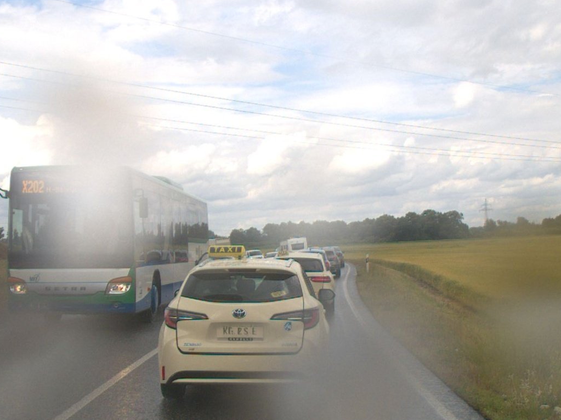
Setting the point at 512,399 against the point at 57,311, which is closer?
the point at 512,399

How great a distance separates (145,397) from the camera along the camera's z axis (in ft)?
27.7

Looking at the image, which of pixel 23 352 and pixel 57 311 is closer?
pixel 23 352

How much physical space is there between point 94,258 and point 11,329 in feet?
7.09

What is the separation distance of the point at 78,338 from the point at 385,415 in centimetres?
855

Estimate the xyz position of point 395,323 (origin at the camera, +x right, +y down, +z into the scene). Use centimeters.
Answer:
(246, 231, 1888)

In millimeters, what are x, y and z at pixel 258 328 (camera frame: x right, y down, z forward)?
(-205, 1067, 8273)

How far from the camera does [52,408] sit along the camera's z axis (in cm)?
869

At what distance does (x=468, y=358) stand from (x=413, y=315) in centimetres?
821

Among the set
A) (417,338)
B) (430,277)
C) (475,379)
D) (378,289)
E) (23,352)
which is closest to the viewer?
(475,379)

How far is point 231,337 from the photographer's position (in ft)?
26.9

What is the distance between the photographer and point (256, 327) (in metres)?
8.23

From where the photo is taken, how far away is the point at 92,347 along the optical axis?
14.3m

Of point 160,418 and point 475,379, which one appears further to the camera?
point 475,379

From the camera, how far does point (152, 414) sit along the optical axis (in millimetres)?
8378

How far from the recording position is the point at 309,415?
8.34 m

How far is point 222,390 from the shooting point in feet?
31.5

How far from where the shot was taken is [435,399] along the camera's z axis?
932cm

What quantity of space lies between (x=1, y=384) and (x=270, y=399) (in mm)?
3462

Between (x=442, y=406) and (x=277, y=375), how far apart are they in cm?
181

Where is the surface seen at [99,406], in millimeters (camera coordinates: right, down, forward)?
(-1805, 1871, 8723)

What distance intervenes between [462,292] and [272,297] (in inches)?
1100

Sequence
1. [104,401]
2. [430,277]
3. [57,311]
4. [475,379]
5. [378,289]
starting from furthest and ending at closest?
[430,277] > [378,289] > [57,311] > [475,379] > [104,401]
